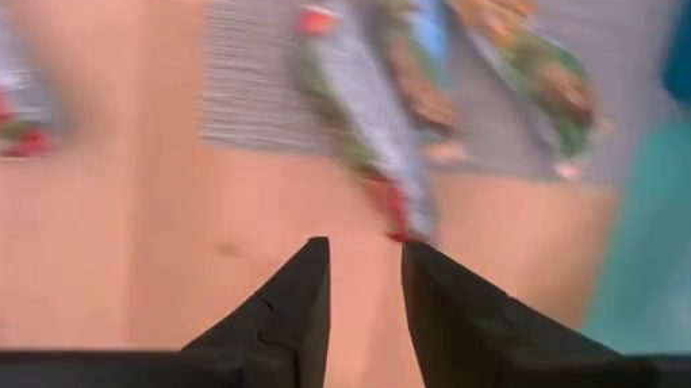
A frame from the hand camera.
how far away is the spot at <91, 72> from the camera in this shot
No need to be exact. ~0.21 m
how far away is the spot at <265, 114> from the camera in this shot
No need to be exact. ~0.23 m
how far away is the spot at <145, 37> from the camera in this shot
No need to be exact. ~0.21 m
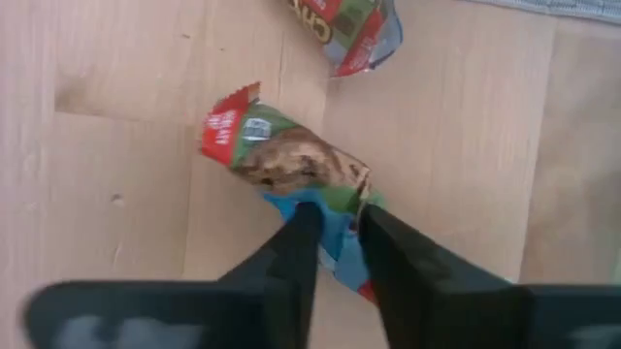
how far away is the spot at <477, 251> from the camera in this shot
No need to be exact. ~0.14 m
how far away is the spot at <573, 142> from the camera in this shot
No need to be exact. ~0.14 m
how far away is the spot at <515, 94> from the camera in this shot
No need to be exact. ~0.14 m
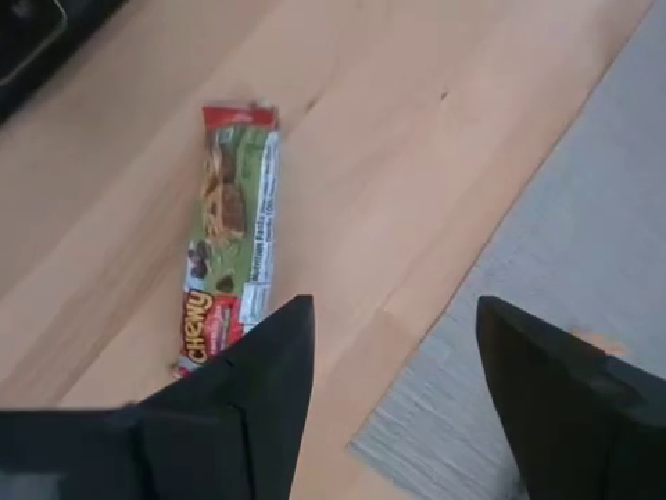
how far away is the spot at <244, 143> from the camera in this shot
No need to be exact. ~0.20 m
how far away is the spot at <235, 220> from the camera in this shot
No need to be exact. ~0.20 m
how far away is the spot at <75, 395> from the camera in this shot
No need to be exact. ~0.21 m
